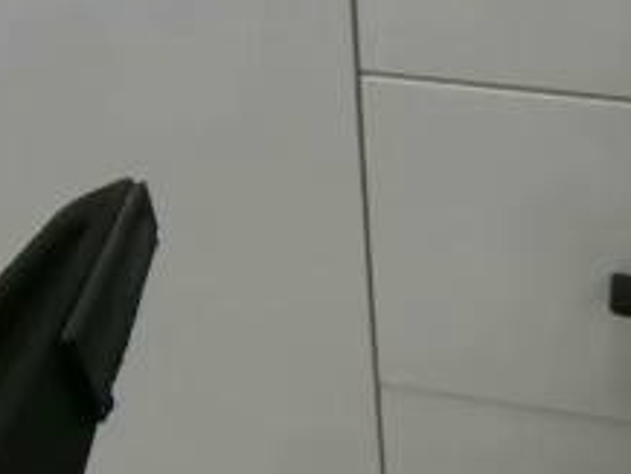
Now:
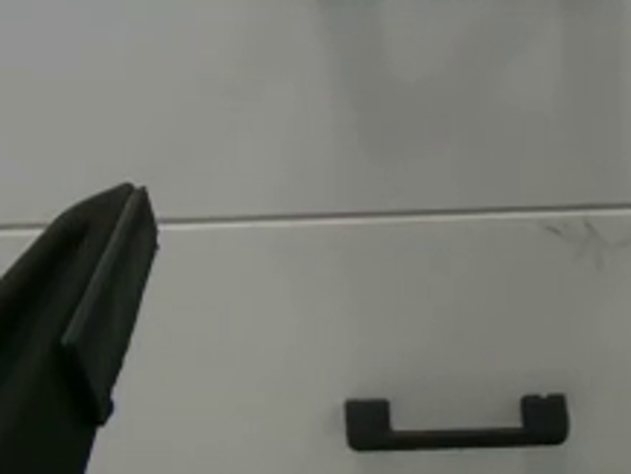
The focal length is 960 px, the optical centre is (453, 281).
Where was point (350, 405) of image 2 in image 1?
[616, 278]
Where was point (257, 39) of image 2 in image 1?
out of view
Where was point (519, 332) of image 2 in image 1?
out of view
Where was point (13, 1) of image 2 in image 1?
out of view
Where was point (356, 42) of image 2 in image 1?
out of view
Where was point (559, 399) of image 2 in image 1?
out of view
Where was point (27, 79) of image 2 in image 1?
out of view
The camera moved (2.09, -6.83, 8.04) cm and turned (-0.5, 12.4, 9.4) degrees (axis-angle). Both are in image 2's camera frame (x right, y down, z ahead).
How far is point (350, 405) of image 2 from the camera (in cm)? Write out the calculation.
Same point in image 1: (616, 278)
Lens distortion: small
Without the rotation = (616, 278) rotated by (0.5, -12.4, -9.4) degrees = (404, 260)
Shift in y = 260 − 405 = -145 px
Pixels from centre = 260 − 281 = -21 px
Depth = (focal length × move down − pixels from centre × move ahead) ÷ shift = (960 × (-6.83) − (-21) × 8.04) ÷ (-145) = (-6556.8 − (-168.84)) ÷ (-145) = -6387.96 ÷ (-145) = 44.1 cm
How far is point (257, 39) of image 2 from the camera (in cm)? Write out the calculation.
Same point in image 1: out of view, so can't triangulate
Estimated depth ≈ 33.2 cm
